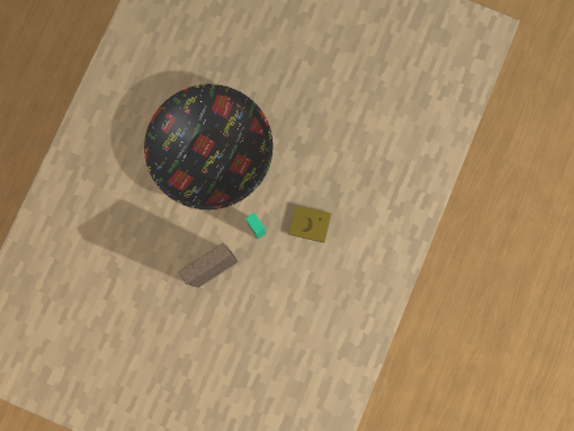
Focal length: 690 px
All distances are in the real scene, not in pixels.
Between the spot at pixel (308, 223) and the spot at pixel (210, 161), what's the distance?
Roughly 19.5 centimeters
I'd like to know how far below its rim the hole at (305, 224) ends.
Roughly 0.6 centimeters
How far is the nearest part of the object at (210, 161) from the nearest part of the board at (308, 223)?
Roughly 7.2 centimeters
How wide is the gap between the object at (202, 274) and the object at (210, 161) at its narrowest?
Roughly 6.5 centimeters
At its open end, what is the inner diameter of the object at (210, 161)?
Roughly 19.8 centimeters
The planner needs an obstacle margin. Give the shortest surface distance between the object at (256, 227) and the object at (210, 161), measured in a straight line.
Roughly 3.2 centimeters
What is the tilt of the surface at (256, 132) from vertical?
Roughly 49°
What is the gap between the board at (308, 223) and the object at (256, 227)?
Roughly 3.6 centimeters
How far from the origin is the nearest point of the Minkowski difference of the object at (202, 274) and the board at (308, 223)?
Roughly 9.4 centimeters
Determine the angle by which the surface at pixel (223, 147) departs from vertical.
Roughly 90°
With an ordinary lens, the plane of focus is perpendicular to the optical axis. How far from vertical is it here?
Roughly 82°
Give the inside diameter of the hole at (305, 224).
Roughly 2.5 centimeters
